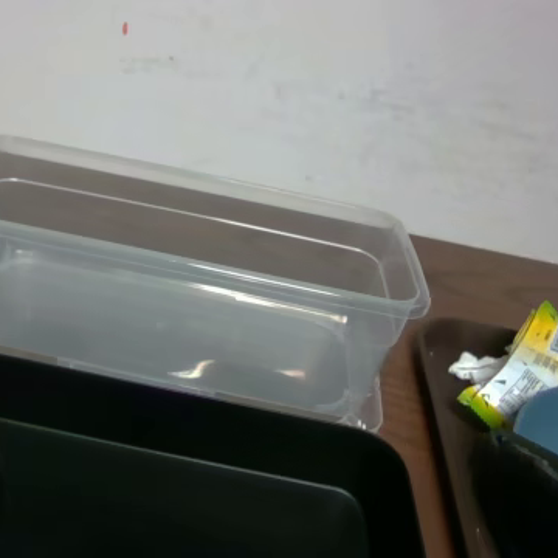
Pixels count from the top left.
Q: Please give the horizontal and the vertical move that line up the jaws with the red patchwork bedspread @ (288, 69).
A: No red patchwork bedspread in view
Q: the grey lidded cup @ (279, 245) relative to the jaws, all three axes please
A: No grey lidded cup in this image
Q: Is there a black tray in this image? Reply YES or NO.
A: YES
